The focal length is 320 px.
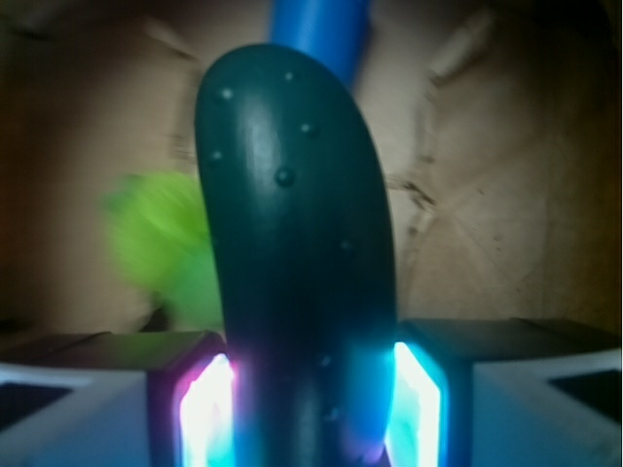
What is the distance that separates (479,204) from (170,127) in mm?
131

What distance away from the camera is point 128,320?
145 mm

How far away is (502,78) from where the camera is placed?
11.1 centimetres

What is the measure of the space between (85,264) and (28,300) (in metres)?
0.04

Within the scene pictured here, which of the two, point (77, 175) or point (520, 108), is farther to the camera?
point (77, 175)

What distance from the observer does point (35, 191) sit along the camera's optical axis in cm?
15.0

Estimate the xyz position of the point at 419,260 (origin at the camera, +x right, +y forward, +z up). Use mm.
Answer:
(48, 124, -8)

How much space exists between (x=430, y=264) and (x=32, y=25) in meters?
0.21

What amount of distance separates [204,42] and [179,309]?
0.11 m

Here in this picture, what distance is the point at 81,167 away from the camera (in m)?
0.15

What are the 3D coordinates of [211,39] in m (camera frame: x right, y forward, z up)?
(-0.036, 0.134, 0.086)

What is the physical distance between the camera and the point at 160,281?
103mm

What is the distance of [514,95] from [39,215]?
215 mm

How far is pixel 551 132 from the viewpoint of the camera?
11.0cm

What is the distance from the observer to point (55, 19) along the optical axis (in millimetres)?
137

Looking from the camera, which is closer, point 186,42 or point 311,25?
point 311,25

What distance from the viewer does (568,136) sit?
4.25 inches

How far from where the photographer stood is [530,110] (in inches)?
4.39

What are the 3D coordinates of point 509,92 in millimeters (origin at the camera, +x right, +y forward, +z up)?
(79, 112, 54)

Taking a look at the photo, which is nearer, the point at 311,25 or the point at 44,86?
the point at 311,25

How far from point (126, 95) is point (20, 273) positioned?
0.10m
